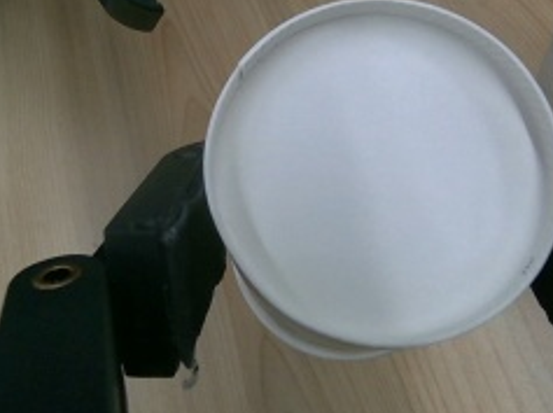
Find the true width of the white paper cup at (386,178).
=> About 53 mm.
